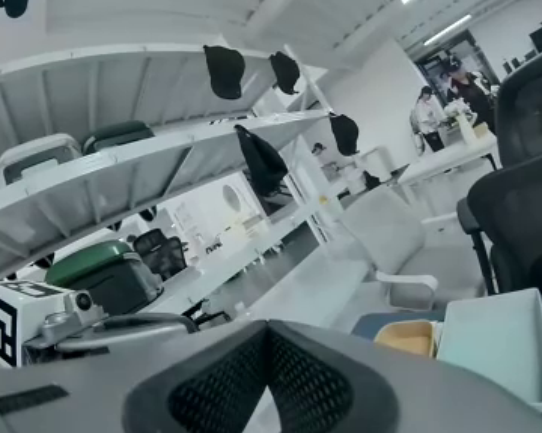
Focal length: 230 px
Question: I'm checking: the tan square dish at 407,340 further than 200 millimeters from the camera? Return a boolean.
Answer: True

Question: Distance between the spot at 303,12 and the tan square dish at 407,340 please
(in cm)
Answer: 313.6 centimeters

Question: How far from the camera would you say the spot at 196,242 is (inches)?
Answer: 185.4 inches

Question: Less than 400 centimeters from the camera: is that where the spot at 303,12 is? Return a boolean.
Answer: True

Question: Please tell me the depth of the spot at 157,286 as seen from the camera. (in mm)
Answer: 652 millimeters

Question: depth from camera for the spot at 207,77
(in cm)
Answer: 108.9 centimeters

